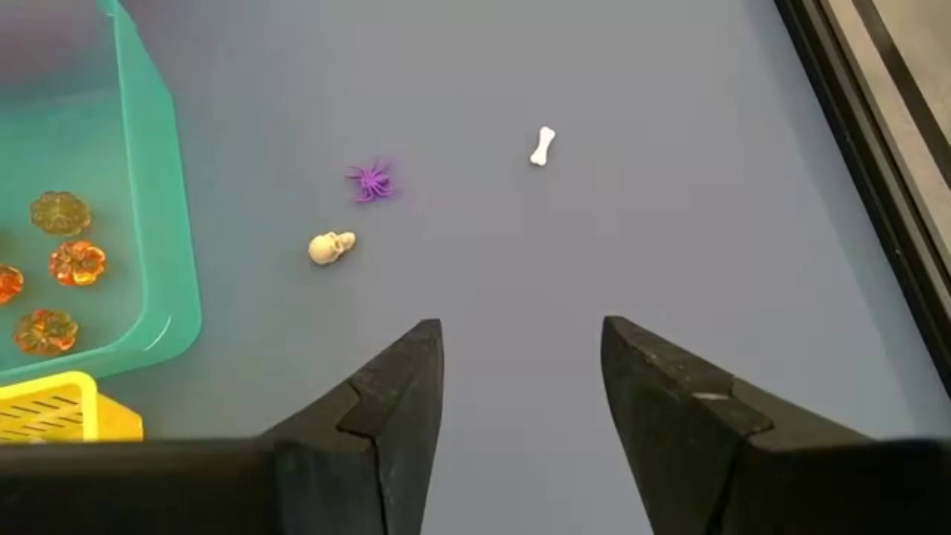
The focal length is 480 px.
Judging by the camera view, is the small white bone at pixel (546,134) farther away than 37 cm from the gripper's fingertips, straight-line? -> no
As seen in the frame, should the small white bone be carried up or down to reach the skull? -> down
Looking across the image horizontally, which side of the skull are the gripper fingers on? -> right
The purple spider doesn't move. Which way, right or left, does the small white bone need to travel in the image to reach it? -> left
